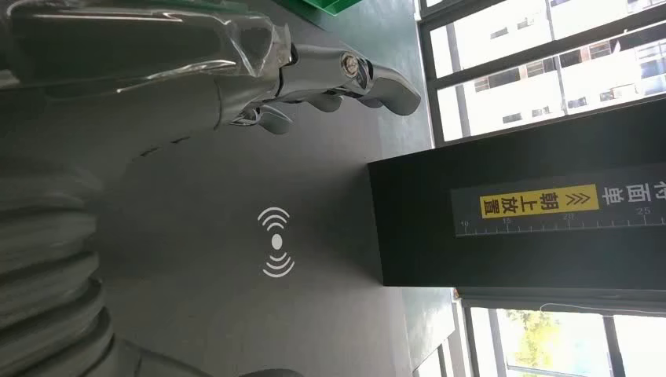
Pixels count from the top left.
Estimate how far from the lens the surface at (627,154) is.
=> Approximately 26.8 cm
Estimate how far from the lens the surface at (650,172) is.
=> Approximately 25.9 cm
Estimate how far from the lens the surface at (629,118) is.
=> Approximately 26.8 cm
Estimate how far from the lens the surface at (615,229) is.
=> Approximately 27.2 cm
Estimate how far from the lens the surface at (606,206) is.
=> Approximately 27.6 cm
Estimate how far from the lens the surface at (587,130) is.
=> Approximately 28.4 cm
